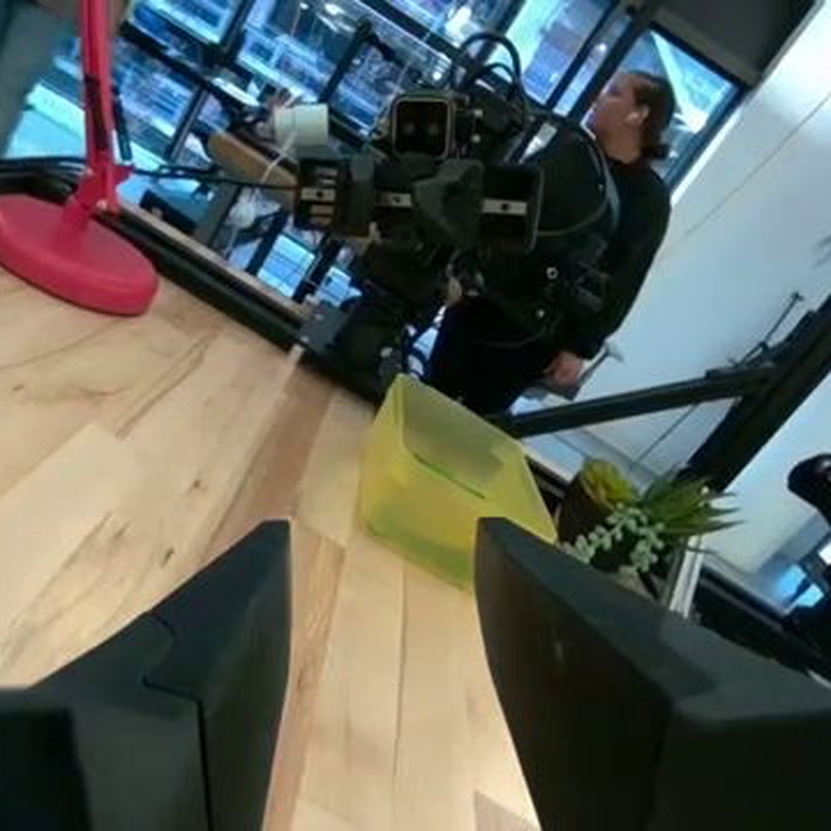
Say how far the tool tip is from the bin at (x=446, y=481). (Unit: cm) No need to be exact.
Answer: 39 centimeters
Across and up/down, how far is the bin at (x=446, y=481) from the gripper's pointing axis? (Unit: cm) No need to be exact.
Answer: right by 7 centimeters / down by 15 centimeters
